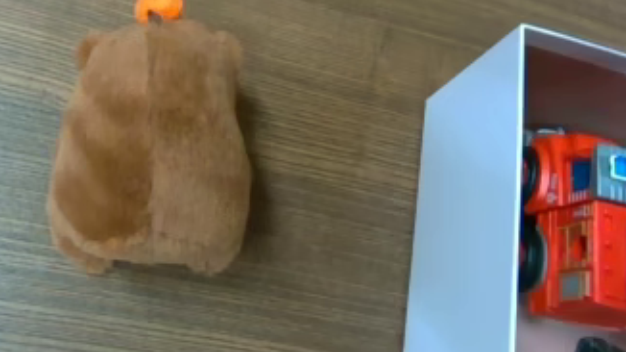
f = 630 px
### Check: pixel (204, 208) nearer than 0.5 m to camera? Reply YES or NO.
YES.

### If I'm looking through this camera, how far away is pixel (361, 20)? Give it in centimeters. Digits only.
35.7

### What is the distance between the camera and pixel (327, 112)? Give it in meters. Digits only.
0.335

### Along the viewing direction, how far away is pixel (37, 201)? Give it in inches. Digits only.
11.0

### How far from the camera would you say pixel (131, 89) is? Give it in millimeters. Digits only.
217

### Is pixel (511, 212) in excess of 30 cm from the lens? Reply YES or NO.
NO.

